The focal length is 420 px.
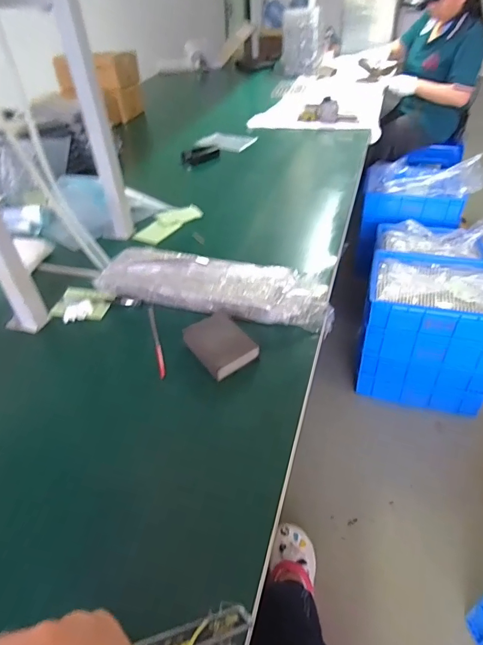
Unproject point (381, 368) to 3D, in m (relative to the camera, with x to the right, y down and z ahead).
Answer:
(0.434, 0.141, 1.312)

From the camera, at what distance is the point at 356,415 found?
1.38m

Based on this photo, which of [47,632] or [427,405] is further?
[427,405]

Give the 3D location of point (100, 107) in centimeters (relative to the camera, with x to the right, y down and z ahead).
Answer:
(-24.2, -36.7, 72.2)

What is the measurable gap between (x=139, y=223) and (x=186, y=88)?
1.48 m

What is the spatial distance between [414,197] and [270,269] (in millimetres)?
1198

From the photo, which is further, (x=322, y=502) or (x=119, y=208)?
(x=322, y=502)

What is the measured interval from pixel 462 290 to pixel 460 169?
0.60m

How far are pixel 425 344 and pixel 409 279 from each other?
199mm

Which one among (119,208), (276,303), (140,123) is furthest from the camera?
(140,123)

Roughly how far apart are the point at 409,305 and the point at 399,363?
0.674 ft

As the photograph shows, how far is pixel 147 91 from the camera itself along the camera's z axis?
1.96 metres

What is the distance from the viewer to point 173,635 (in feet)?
0.86

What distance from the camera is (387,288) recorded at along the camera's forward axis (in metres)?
1.22

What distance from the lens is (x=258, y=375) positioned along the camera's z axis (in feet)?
1.92

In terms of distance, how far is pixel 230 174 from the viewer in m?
1.26

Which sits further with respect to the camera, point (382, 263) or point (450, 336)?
point (382, 263)

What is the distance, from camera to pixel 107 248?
0.88 metres

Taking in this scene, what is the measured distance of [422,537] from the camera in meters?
1.02

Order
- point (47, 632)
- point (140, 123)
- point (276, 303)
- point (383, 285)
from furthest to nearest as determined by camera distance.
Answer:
1. point (140, 123)
2. point (383, 285)
3. point (276, 303)
4. point (47, 632)

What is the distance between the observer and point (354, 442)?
128.4cm

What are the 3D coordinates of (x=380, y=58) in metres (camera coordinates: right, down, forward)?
(0.558, -1.060, 1.699)

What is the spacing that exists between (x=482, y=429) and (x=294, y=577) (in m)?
0.74
